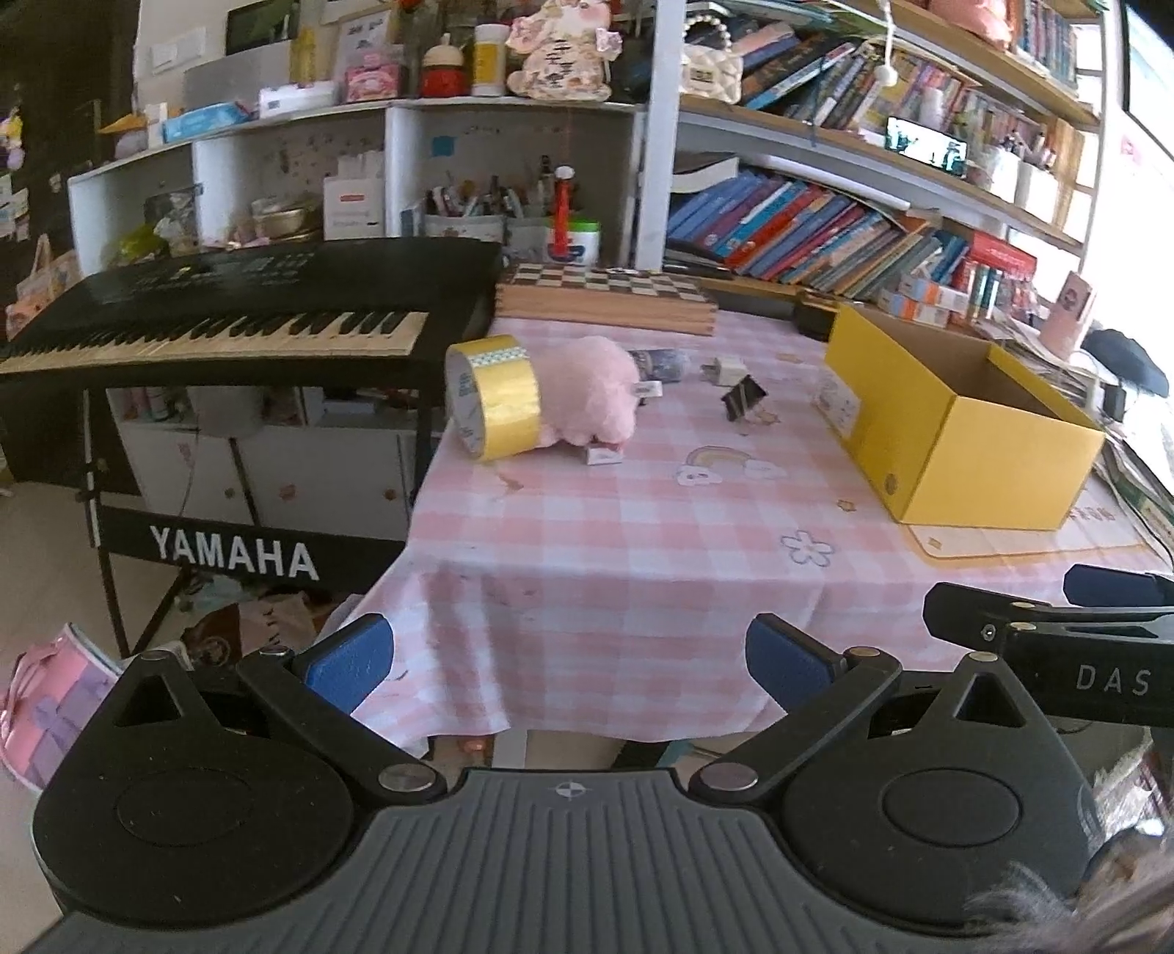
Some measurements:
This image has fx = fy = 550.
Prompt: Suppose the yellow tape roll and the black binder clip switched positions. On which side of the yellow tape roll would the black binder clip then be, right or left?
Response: left

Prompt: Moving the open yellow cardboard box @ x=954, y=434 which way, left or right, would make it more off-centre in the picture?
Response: right

